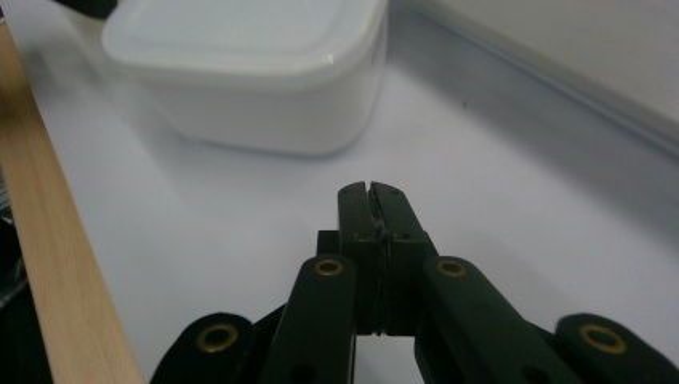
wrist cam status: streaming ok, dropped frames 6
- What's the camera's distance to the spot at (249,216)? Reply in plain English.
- The depth is 6.9 inches.
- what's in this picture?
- A closed black gripper points over a pale work surface, with a lidded container ahead of it, another pale object at the upper right and a strip of wood along the left.
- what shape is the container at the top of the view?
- It's boxy with rounded corners.
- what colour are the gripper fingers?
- The gripper fingers are black.
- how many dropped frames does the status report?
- The status reports 6 dropped frames.
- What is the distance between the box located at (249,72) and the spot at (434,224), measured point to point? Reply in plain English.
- Close to 4.1 inches.
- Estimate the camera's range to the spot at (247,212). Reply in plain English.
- 7.0 inches from the camera.
